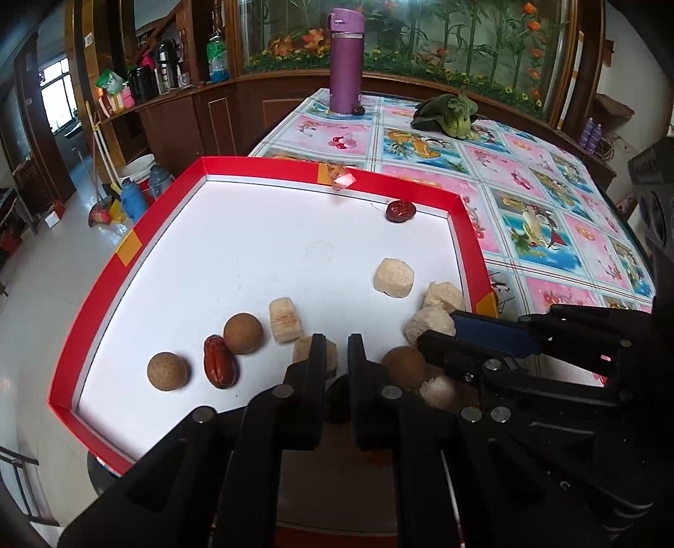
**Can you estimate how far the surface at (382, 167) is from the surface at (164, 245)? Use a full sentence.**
A string stretched from the surface at (164, 245) to the surface at (382, 167) would measure 9.8 inches.

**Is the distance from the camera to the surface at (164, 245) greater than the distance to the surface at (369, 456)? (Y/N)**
Y

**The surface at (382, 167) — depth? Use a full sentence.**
The distance between the lens and the surface at (382, 167) is 11.3 inches.

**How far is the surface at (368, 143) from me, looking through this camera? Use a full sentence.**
The distance from the camera to the surface at (368, 143) is 13.0 inches.

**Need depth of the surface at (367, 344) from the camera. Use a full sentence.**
The z-distance from the camera to the surface at (367, 344) is 5.7 inches.

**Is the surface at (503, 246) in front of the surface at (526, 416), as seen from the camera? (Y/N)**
N

